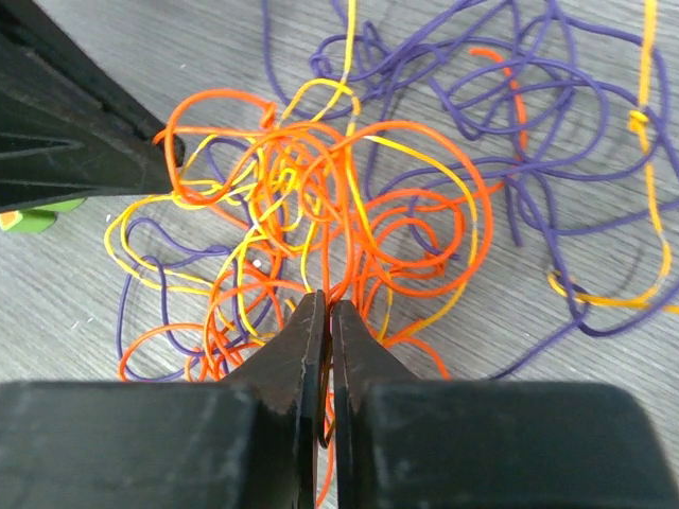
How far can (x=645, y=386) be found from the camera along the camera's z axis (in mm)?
150

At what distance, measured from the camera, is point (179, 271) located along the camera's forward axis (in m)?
0.204

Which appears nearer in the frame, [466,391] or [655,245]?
[466,391]

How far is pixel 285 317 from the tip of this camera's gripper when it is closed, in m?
0.042

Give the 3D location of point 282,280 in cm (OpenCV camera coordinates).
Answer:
(-2.3, 1.1, 18.6)

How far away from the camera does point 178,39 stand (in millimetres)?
206

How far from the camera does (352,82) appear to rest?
0.180 meters

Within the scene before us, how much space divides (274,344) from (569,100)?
132mm

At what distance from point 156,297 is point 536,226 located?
16.2 centimetres

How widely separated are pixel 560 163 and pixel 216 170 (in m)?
0.135

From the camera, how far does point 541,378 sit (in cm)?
15.9

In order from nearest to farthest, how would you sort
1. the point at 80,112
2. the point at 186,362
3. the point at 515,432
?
the point at 515,432
the point at 80,112
the point at 186,362

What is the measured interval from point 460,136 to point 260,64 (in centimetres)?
9.0

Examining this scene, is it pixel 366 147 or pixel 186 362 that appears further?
pixel 186 362

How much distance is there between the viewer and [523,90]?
0.161 meters

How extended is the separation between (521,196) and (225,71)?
0.133 m

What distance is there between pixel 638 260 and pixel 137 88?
217 millimetres

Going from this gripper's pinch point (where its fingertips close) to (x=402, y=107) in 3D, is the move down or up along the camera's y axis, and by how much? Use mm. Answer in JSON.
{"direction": "up", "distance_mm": 73}

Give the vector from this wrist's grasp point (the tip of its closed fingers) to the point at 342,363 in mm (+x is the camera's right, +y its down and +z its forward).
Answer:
(5, 4, -59)

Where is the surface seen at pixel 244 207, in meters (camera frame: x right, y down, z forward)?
(-0.040, -0.020, 0.193)

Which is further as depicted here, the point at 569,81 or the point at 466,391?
the point at 569,81

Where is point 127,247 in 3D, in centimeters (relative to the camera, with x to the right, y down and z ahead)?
(-9.7, -0.3, 20.9)

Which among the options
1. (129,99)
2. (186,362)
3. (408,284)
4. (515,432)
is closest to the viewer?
(515,432)

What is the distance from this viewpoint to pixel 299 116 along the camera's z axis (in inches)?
7.36

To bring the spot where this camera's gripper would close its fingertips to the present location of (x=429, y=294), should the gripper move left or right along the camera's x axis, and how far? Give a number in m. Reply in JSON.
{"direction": "right", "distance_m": 0.036}

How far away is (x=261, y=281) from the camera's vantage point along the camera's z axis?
0.184 metres

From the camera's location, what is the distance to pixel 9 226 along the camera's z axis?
0.210 meters
